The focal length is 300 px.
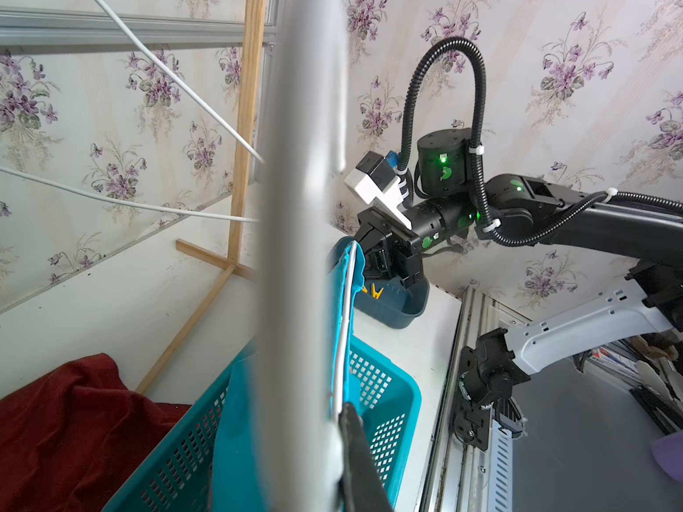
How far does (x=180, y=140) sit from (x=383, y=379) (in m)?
0.652

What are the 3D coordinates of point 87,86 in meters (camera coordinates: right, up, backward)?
(-0.418, 0.261, -0.469)

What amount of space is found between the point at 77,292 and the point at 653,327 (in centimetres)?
89.8

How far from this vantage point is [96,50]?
0.457 metres

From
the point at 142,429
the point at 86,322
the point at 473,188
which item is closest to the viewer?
the point at 473,188

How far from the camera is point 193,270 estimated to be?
25.01 inches

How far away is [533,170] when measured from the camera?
677 millimetres

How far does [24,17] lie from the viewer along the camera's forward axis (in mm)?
349

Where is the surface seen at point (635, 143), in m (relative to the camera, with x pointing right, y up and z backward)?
(0.563, 0.204, -0.584)

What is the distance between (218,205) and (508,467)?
2.768 ft

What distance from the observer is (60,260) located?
1.795 ft

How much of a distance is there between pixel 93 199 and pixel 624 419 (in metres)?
1.201

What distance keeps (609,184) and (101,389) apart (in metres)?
0.969

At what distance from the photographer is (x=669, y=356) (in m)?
0.860

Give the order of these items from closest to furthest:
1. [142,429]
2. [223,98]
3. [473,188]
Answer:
1. [473,188]
2. [142,429]
3. [223,98]

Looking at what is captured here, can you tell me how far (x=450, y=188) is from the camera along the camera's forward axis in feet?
1.207

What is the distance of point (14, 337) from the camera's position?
451 mm

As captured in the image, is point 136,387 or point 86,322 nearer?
point 136,387

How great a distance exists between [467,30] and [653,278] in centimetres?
52.7

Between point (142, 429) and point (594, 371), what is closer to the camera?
point (142, 429)

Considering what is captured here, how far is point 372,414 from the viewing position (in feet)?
1.693

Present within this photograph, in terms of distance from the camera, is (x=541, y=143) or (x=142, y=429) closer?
(x=142, y=429)

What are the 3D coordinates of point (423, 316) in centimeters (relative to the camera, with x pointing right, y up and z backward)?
(19.9, -13.9, -74.2)
